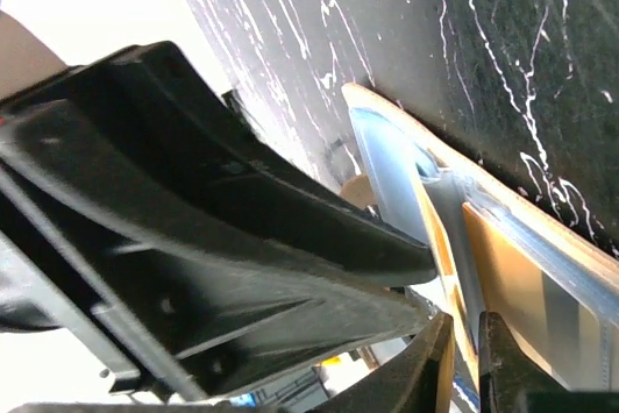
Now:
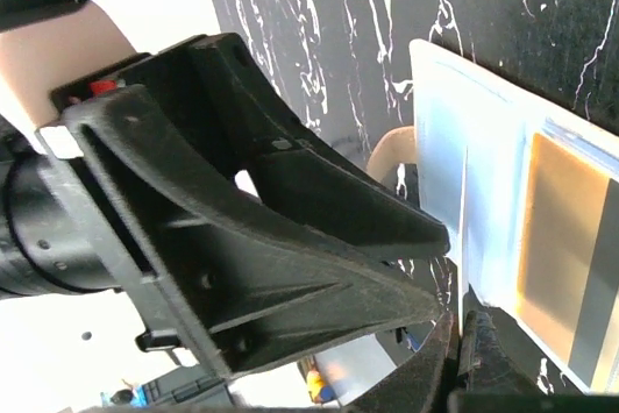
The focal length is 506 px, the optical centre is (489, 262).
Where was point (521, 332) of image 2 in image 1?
hidden
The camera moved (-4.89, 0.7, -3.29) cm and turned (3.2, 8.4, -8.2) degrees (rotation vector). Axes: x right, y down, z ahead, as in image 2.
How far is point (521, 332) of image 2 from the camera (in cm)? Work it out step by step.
Same point in image 1: hidden, so can't triangulate
Depth ≈ 23.5 cm
